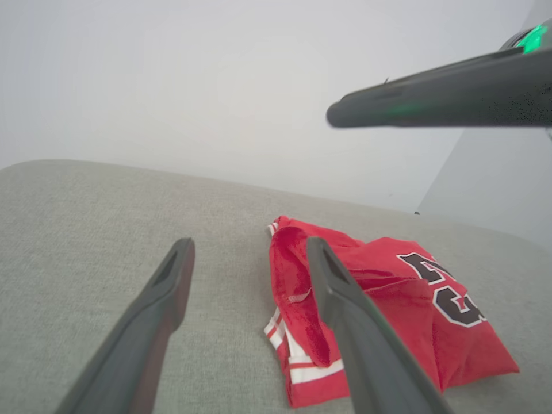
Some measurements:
camera-to-pixel (364, 232) minus camera-to-garment at (403, 299) (m)? A rough figure will do. Tell me briefly. (Use absent if it's out of view.)
Answer:
My estimate is 0.17 m.
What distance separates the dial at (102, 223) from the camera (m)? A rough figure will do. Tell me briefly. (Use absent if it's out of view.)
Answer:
absent
